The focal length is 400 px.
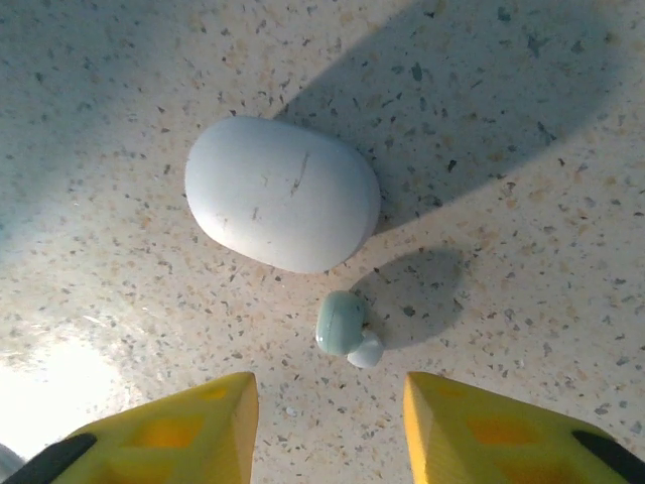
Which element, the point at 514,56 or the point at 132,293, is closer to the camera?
the point at 514,56

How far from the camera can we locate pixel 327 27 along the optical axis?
0.405ft

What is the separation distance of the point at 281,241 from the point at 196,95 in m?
0.070

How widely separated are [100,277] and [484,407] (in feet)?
0.535

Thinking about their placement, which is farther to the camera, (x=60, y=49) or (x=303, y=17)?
(x=60, y=49)

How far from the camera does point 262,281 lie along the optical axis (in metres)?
0.146

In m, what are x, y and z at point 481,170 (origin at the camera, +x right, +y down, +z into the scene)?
(0.046, -0.022, 0.116)

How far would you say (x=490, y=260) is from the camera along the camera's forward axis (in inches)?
4.70

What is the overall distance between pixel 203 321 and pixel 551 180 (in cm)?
13.1

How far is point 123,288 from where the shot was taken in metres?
0.169

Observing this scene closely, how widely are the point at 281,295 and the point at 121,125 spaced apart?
3.66 inches

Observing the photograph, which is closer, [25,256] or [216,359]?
[216,359]

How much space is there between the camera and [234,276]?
15.0 centimetres

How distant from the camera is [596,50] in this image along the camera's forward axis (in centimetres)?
10.2

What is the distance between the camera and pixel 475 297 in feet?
0.403

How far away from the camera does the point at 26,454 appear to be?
0.690 ft

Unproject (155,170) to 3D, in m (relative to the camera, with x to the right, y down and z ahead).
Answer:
(-0.066, -0.029, 0.153)
